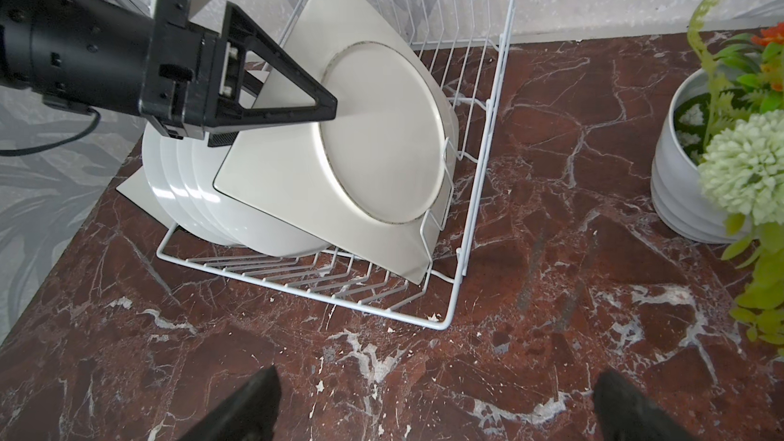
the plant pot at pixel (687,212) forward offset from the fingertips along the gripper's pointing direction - 18 cm
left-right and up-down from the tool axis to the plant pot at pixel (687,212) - 22 cm right and 4 cm down
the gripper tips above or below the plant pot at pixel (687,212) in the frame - below
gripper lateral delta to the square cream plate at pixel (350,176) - 6 cm left
